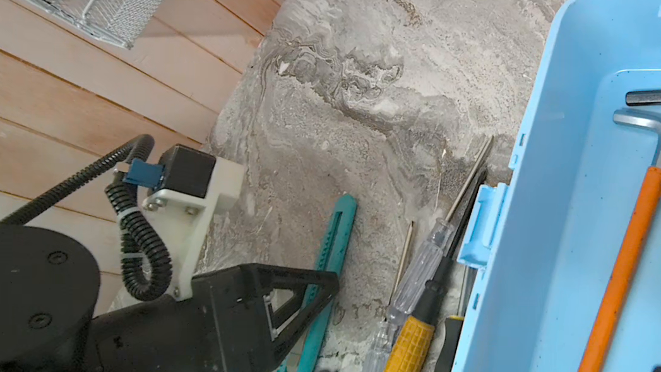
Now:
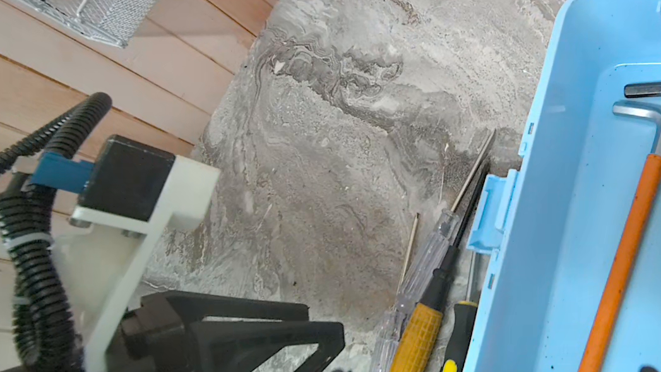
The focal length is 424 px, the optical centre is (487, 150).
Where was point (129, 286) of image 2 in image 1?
moved
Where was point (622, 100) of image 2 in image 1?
[623, 108]
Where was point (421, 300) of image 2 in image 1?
[412, 313]
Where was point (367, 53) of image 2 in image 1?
[369, 54]
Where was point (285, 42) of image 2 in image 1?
[290, 42]
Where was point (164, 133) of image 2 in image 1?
[173, 132]
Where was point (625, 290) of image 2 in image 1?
[621, 311]
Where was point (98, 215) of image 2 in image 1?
moved
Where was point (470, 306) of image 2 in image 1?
[460, 322]
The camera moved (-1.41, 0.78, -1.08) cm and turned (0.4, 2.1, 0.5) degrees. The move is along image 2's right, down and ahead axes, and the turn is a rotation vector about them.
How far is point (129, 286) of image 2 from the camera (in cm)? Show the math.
In image 1: it moved, so can't triangulate
Depth by eye ≈ 18.5 cm
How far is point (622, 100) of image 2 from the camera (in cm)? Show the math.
In image 1: (623, 108)
Lens distortion: small
Corrected for the turn = (623, 108) rotated by (-0.4, -2.1, -0.5) degrees = (606, 110)
Parallax in x = 606 − 622 = -16 px
Pixels from centre = 606 − 487 = 119 px
Depth = (focal length × move right − pixels from centre × move ahead) / parallax = (424 × (-1.41) − 119 × (-1.08)) / (-16) = (-597.84 − (-128.52)) / (-16) = -469.32 / (-16) = 29.3 cm
